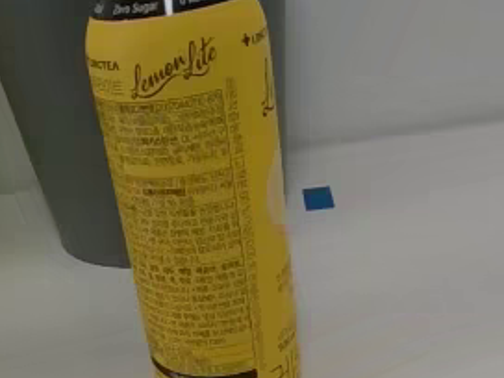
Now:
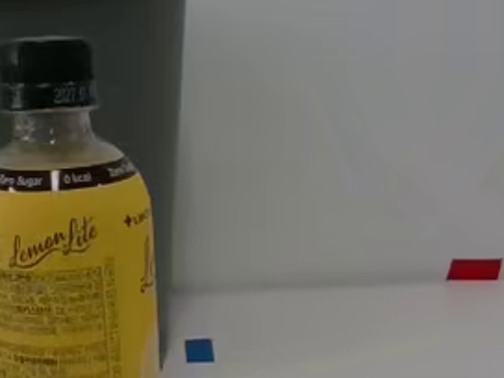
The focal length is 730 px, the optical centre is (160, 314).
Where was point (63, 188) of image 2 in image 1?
[179, 10]
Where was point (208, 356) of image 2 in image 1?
[328, 203]
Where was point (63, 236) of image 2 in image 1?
[183, 60]
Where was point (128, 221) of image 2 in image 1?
[246, 40]
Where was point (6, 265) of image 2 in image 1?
[128, 98]
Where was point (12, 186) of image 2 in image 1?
[127, 15]
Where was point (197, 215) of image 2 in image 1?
[308, 60]
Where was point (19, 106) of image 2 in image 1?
out of view
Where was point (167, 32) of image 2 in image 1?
out of view
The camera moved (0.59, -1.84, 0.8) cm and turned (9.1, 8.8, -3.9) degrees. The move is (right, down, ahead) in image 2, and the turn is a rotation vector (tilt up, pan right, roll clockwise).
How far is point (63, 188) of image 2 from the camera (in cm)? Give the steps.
In image 1: (179, 10)
Lens distortion: small
Corrected for the turn = (179, 10) rotated by (-9.1, -8.8, 3.9) degrees = (84, 136)
Disparity in y = 136 - 188 = -52 px
Pixels from centre = 136 - 314 = -178 px
Depth = (focal length * move down - pixels from centre * move ahead) / disparity = (730 * (-1.84) - (-178) * 0.8) / (-52) = (-1343.2 - (-142.4)) / (-52) = -1200.8 / (-52) = 23.1 cm
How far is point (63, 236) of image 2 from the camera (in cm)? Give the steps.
In image 1: (183, 60)
Lens distortion: small
Corrected for the turn = (183, 60) rotated by (-9.1, -8.8, 3.9) degrees = (84, 182)
Disparity in y = 182 - 236 = -54 px
Pixels from centre = 182 - 314 = -132 px
Depth = (focal length * move down - pixels from centre * move ahead) / disparity = (730 * (-1.84) - (-132) * 0.8) / (-54) = (-1343.2 - (-105.6)) / (-54) = -1237.6 / (-54) = 22.9 cm
